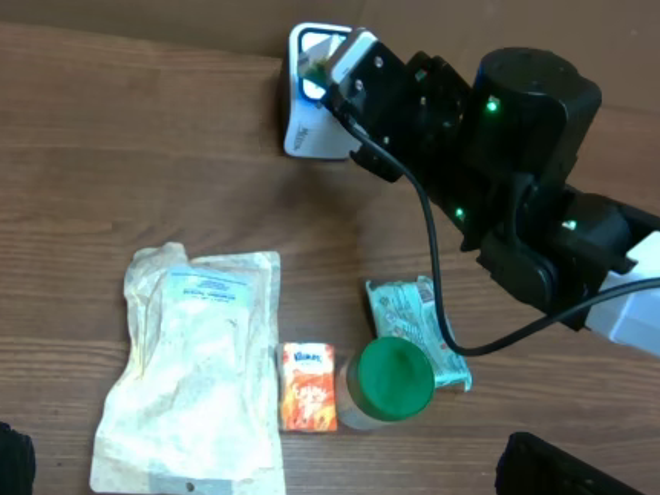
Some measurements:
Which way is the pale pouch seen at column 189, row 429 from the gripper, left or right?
left

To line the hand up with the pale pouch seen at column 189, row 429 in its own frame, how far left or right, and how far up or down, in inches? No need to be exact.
left by 2, down by 9

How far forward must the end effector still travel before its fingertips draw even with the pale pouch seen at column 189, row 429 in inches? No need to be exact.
9

